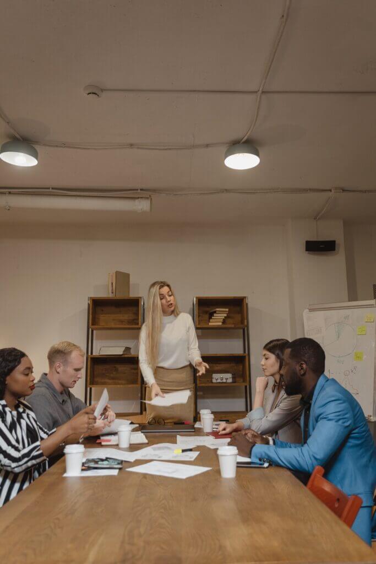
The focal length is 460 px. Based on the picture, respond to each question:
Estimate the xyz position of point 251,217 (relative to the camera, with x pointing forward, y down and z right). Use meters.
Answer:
(5.38, -0.75, 0.74)

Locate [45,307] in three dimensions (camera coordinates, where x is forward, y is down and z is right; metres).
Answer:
(5.41, 0.29, -1.67)

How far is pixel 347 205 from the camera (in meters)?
4.96

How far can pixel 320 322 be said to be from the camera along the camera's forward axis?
15.9 ft

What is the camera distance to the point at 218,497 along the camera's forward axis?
1377mm

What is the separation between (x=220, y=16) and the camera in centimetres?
229

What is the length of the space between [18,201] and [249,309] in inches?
110

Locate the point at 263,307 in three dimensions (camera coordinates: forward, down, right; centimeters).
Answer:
(551, 30, 90)

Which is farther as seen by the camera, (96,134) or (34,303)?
(34,303)

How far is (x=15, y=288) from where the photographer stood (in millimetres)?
5434

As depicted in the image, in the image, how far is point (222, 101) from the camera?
3021 mm

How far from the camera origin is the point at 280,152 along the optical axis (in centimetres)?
376

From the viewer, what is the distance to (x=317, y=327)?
15.9 feet

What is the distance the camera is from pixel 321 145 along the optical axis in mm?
3623

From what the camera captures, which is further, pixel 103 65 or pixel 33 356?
pixel 33 356

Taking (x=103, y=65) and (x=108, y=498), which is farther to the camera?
(x=103, y=65)

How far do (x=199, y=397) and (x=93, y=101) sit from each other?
3419 mm

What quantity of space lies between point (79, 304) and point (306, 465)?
13.6ft

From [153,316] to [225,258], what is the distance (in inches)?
81.2

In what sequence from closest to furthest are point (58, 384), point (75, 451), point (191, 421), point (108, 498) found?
point (108, 498), point (75, 451), point (58, 384), point (191, 421)

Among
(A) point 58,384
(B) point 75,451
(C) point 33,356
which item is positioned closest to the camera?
(B) point 75,451

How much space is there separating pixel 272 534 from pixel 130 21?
2.32m

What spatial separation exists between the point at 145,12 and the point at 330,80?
1.22 meters
